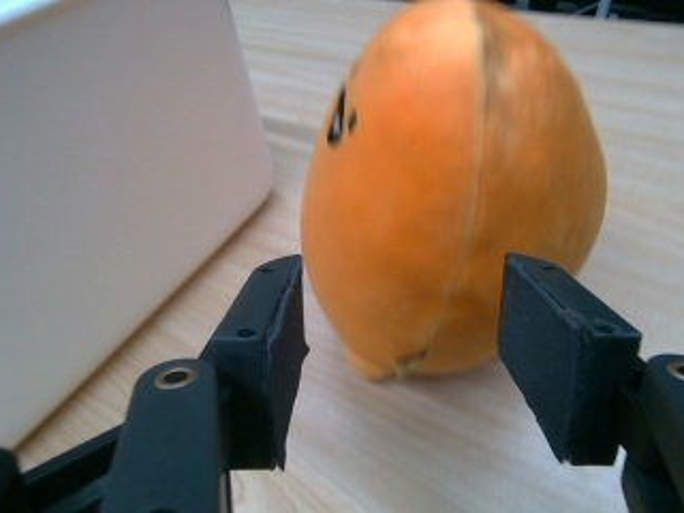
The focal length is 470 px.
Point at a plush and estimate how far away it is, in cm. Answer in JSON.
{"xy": [456, 178], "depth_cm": 13.0}
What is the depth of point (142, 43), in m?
0.183
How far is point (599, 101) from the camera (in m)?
0.343
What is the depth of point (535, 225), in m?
0.134
